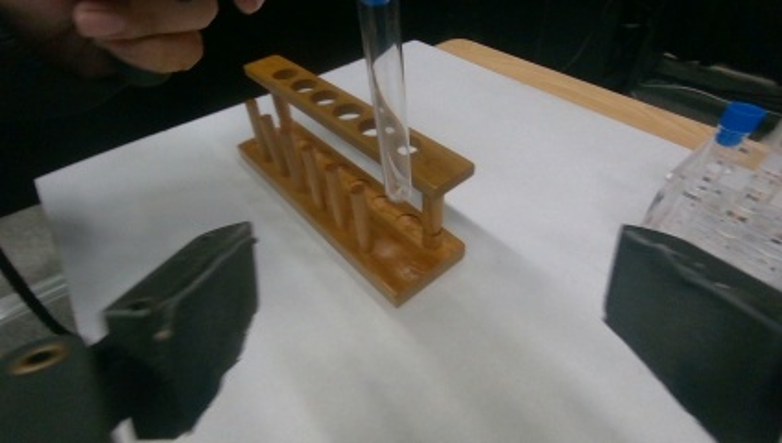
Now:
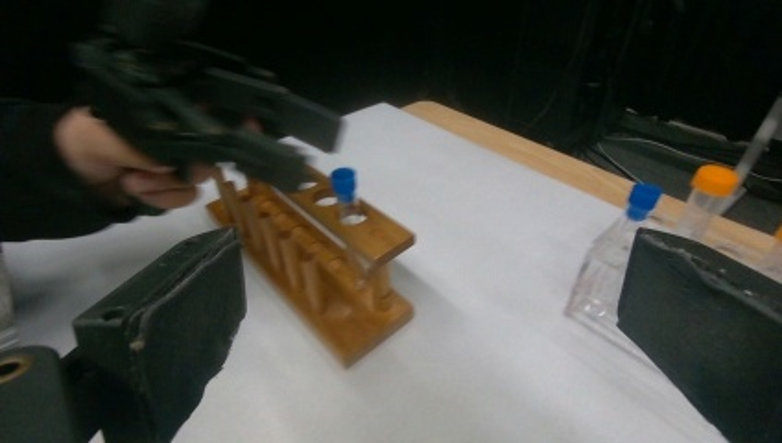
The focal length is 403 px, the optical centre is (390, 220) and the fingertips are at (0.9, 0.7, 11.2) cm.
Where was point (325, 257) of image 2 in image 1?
[368, 195]
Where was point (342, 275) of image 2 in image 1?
[386, 214]
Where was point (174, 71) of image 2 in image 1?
out of view
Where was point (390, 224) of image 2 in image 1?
[446, 153]
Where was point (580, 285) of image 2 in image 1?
[648, 221]
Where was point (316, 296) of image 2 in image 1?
[363, 232]
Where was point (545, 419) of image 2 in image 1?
[609, 360]
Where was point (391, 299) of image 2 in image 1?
[442, 238]
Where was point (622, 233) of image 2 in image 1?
[706, 163]
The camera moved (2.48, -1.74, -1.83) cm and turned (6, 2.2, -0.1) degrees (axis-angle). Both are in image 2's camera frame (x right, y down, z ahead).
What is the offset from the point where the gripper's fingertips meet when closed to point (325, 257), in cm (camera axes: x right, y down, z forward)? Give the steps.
Match in image 1: (368, 195)
Lens distortion: small
Without the rotation = (368, 195) rotated by (-6, -2.2, 0.1) degrees = (352, 237)
Disparity in x = 352 − 325 = 27 px
Pixels from centre = 352 − 390 = -38 px
Depth = (focal length × move right − pixels from centre × move ahead) ÷ disparity = (403 × 2.48 − (-38) × (-1.83)) ÷ 27 = (999.44 − 69.54) ÷ 27 = 929.9 ÷ 27 = 34.4 cm
Right of the camera = (x − centre x) × depth ÷ focal length = (325 − 390) × 34.4 ÷ 403 = -5.5 cm
Down from the camera = (y − centre y) × depth ÷ focal length = (257 − 220) × 34.4 ÷ 403 = 3.2 cm
Offset = (right, down, depth) − fingertips = (-5.5, 3.2, 34.4) − (0.9, 0.7, 11.2) = (-6.4, 2.5, 23.2) cm
Between the fingers? no
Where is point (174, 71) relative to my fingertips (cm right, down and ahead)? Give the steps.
Match in image 1: out of view, so can't triangulate
Estimated depth ≈ 22.0 cm
Right of the camera ≈ -11.9 cm
Down from the camera ≈ -8.3 cm
Offset = (right, down, depth) − fingertips = (-11.9, -8.3, 22.0) − (0.9, 0.7, 11.2) = (-12.8, -9.0, 10.8) cm
Between the fingers? no
